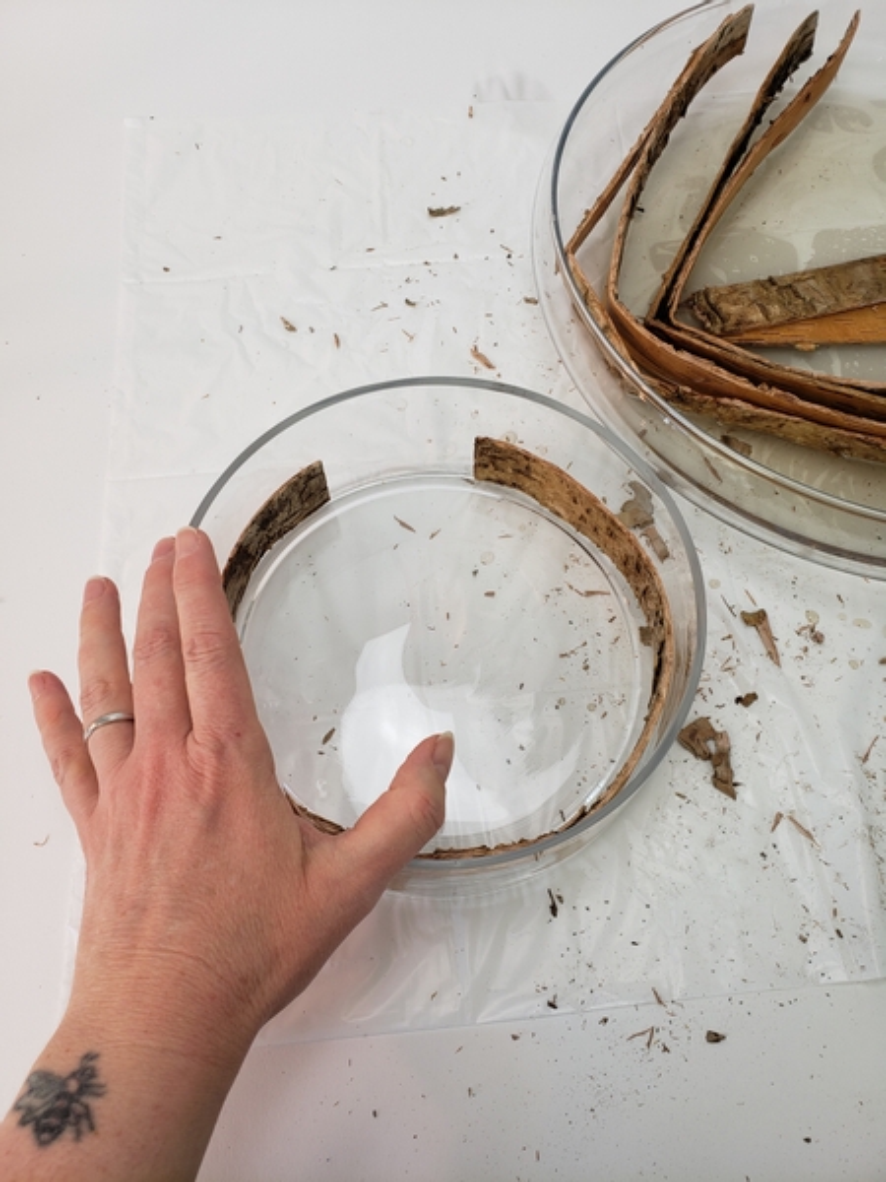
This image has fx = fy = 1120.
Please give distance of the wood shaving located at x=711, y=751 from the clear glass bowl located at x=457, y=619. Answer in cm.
10.8
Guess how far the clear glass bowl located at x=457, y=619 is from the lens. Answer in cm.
43.4
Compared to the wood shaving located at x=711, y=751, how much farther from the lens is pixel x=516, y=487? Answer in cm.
6.7
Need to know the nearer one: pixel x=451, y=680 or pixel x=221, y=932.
pixel x=221, y=932
